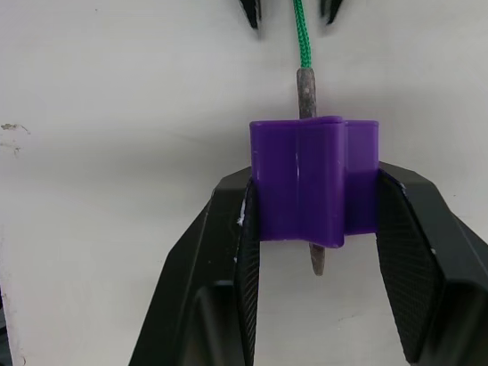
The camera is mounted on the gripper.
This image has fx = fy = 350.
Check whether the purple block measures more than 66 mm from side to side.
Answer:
No.
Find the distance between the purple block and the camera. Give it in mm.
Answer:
80
